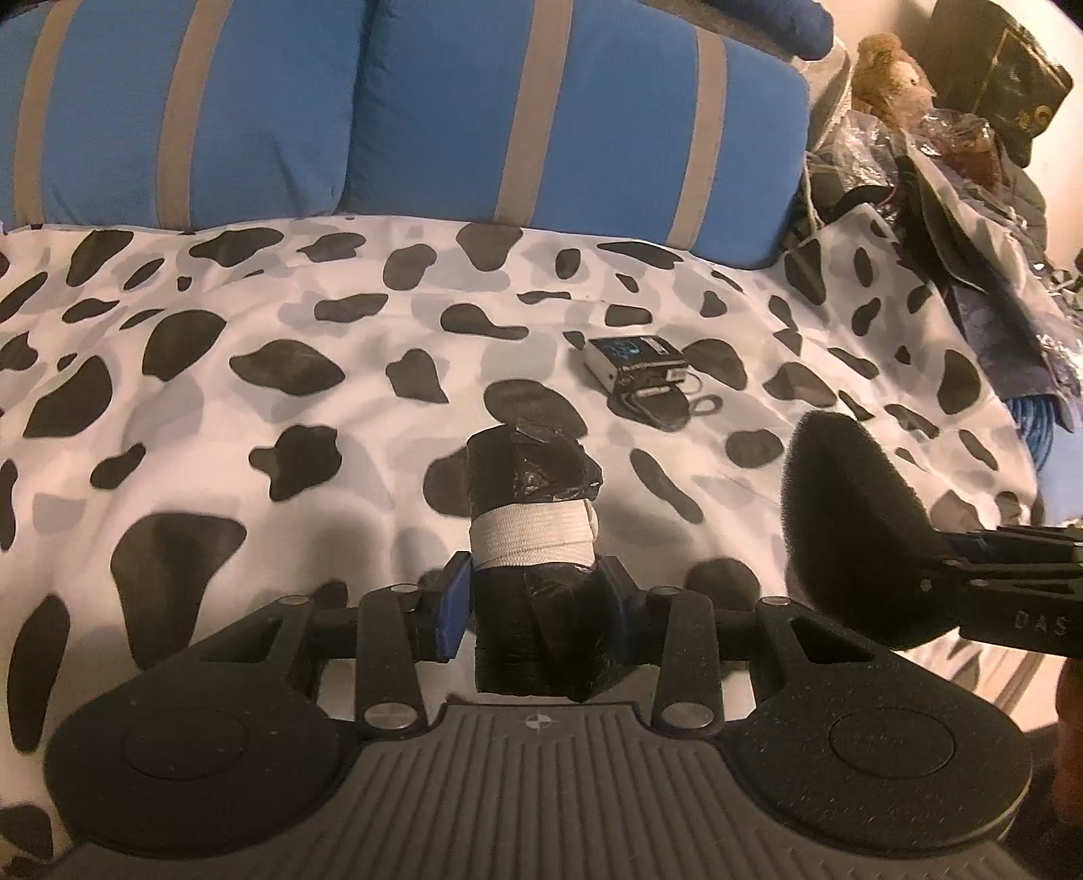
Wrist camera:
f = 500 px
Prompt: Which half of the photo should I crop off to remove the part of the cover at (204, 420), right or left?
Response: Left

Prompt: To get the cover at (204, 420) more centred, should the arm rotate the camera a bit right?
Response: No

